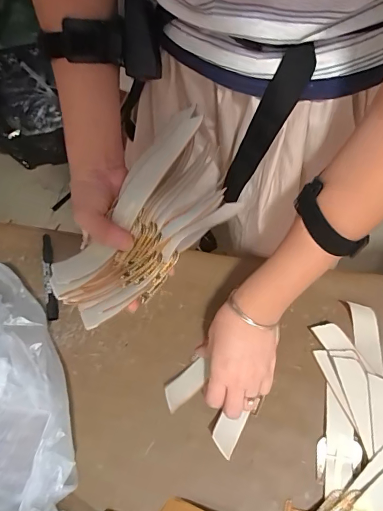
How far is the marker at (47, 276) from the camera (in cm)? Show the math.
Opposite edges: (47, 234), (53, 320)
Real span across the view ≈ 12.2 cm
Apparent span = √((53 − 47)² + (320 − 234)²) = 86 px
Focal length ≈ 400 px
Distance from the camera = focal length × real span ÷ apparent span = 400 × 12.2 ÷ 86 = 56.7 cm
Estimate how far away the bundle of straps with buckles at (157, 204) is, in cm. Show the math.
Opposite edges: (57, 299), (209, 153)
Real span across the view ≈ 22.6 cm
Apparent span = √((209 − 57)² + (299 − 153)²) = 211 px
Distance from the camera = focal length × real span ÷ apparent span = 400 × 22.6 ÷ 211 = 42.8 cm
